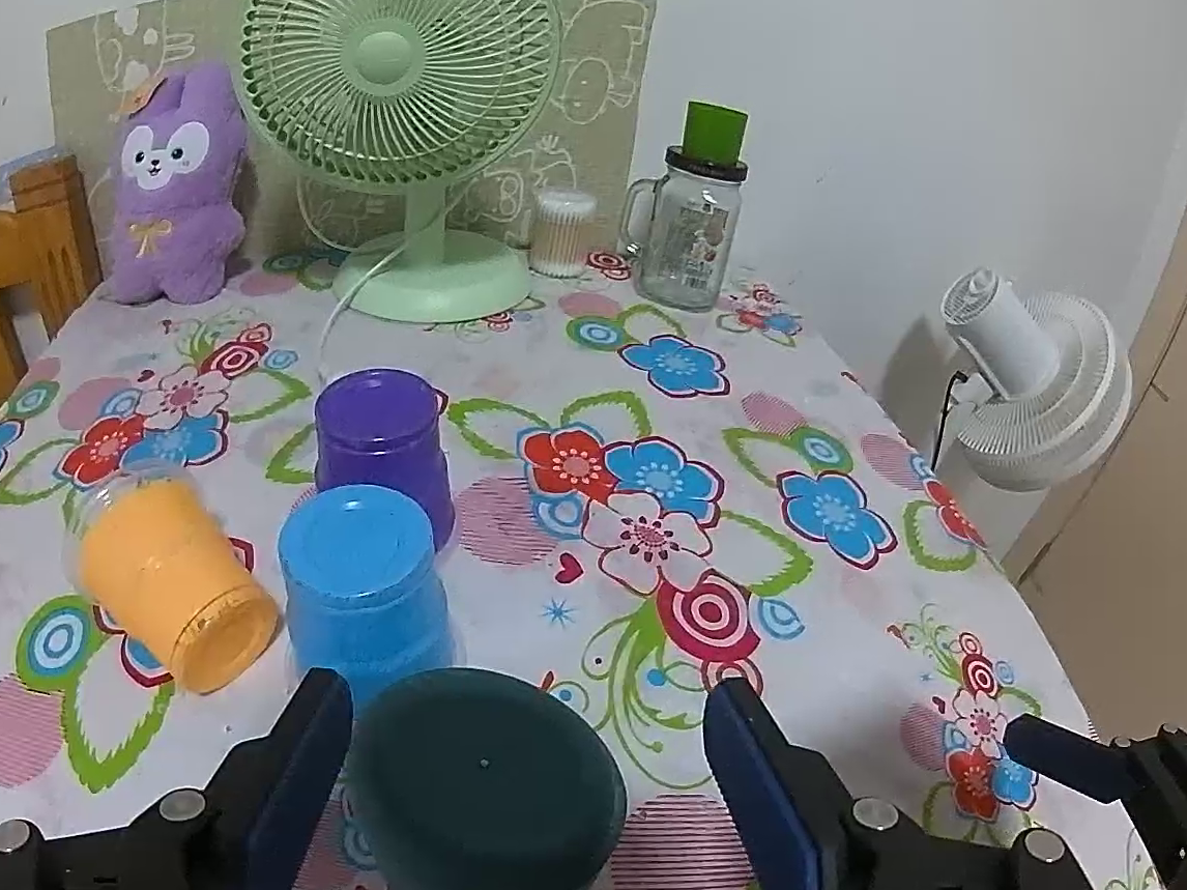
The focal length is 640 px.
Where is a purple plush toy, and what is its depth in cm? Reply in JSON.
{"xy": [178, 227], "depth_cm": 44.8}
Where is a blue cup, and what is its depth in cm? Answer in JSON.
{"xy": [356, 549], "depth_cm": 20.4}
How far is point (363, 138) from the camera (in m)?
0.352
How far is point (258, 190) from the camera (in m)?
0.533
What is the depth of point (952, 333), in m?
0.613
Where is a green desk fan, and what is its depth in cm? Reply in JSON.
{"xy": [402, 25], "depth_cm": 29.1}
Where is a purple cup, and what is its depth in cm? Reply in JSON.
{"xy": [373, 419], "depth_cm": 25.6}
